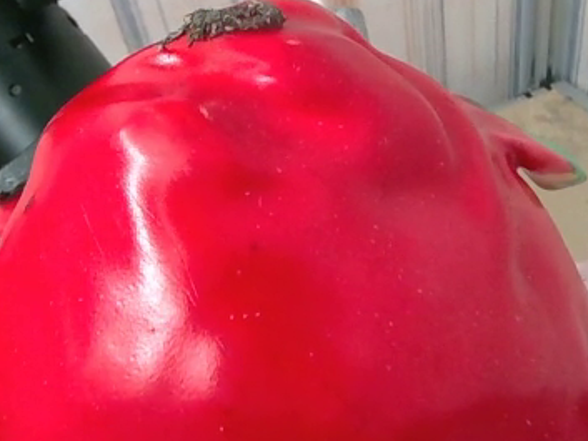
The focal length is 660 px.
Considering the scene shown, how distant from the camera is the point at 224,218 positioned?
0.060m

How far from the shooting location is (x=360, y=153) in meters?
0.064

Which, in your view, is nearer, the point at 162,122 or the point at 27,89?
the point at 162,122

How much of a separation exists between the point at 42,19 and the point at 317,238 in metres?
0.174

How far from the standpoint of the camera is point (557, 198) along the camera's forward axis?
64.8 centimetres

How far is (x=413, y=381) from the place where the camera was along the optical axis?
0.062 m

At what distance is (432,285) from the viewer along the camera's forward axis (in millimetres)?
65

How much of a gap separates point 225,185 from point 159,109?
10mm

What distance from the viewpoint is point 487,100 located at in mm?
853

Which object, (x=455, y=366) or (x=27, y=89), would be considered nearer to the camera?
(x=455, y=366)

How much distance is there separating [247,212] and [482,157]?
0.099 ft

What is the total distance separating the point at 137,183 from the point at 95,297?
11mm

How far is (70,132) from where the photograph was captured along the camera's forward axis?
0.220 feet

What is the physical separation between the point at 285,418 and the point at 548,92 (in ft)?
2.667

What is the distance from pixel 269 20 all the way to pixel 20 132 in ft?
0.473

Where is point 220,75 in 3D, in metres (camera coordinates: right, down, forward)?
(-0.007, -0.015, 0.065)

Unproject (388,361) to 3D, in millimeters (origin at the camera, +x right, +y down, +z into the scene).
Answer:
(9, 13, 61)

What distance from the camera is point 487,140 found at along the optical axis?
8.1 cm

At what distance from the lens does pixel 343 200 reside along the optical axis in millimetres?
63

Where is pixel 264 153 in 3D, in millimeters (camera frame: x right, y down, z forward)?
(-3, -6, 62)
